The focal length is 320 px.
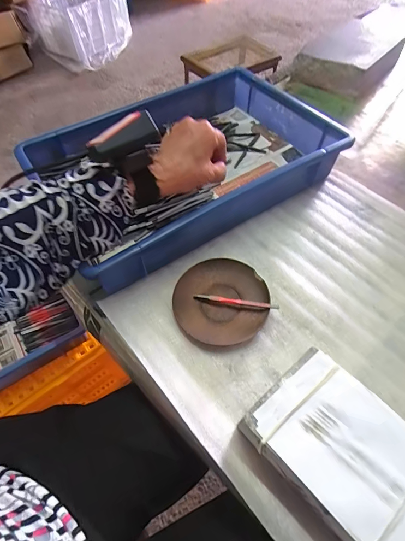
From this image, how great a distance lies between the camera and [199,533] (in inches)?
13.35

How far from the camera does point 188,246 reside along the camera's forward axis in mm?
432

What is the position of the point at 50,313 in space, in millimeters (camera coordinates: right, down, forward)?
(-325, 93, 678)

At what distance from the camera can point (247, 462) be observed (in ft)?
0.98

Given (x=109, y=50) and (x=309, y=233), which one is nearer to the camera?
(x=309, y=233)

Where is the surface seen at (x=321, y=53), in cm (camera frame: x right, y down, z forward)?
(24.0, -43.9, 64.1)

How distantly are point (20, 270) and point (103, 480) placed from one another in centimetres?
23.4

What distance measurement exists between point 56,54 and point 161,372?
7.409 feet

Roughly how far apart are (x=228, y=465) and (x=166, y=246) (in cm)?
24.5

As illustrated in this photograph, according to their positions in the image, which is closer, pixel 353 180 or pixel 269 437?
pixel 269 437

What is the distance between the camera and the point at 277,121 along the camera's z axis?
0.57 metres

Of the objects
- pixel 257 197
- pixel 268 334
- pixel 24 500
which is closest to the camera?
pixel 24 500

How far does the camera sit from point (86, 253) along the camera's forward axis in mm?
336

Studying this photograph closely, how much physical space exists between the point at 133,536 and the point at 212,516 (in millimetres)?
100

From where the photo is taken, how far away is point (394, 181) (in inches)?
20.66

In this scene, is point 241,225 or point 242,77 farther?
point 242,77

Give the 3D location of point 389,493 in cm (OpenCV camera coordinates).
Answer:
(14.2, 16.8, 24.0)

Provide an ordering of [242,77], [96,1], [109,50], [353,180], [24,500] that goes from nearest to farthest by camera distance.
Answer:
[24,500] < [353,180] < [242,77] < [96,1] < [109,50]

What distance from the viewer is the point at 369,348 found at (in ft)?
1.19

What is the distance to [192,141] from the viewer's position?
35.1 centimetres

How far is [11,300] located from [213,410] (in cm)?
22.2

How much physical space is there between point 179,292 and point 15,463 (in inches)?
9.32

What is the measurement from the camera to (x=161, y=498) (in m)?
0.38
